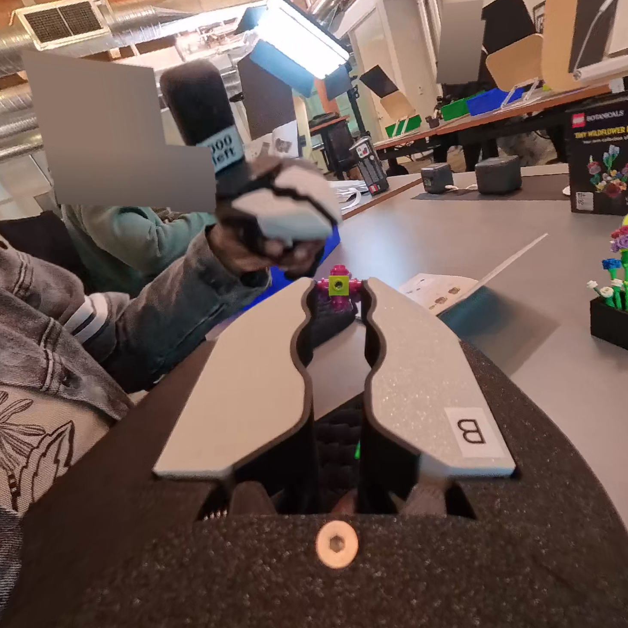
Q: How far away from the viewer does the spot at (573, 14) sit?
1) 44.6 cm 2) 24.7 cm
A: 1
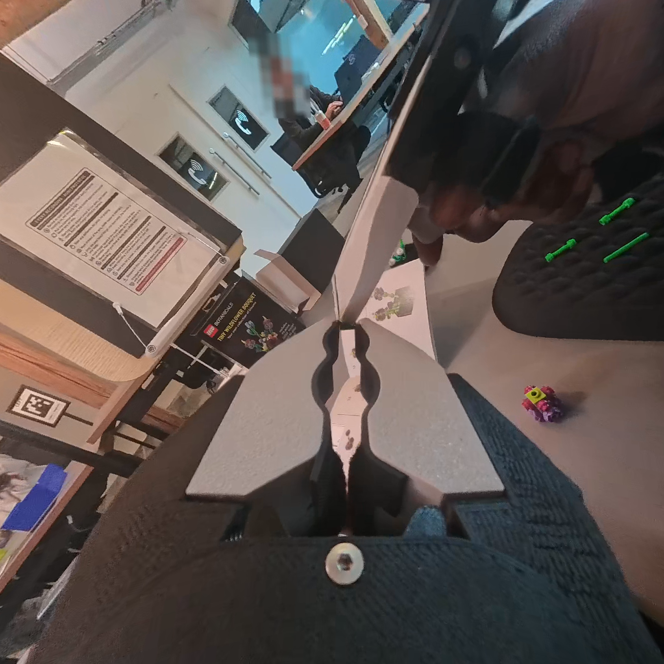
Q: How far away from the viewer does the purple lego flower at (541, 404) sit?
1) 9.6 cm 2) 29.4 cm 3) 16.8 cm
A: 3
